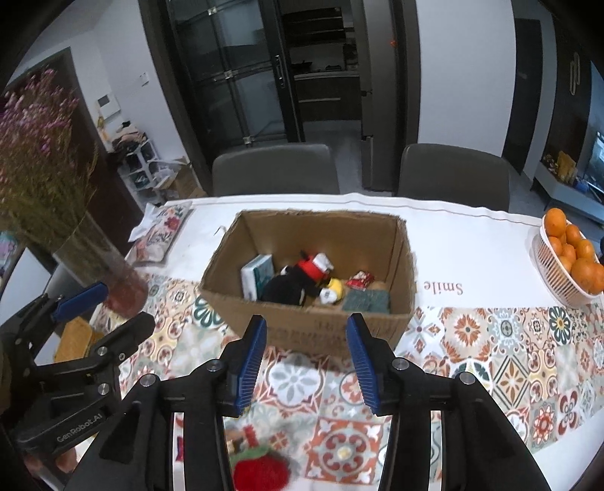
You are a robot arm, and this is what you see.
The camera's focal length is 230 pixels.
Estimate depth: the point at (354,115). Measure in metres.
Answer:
2.633 m
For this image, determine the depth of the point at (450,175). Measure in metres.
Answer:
0.505 m
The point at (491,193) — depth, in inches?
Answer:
19.2 in
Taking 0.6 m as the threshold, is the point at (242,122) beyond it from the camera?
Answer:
yes
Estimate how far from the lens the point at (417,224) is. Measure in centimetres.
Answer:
46.9 cm
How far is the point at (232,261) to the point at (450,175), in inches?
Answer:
22.6 in
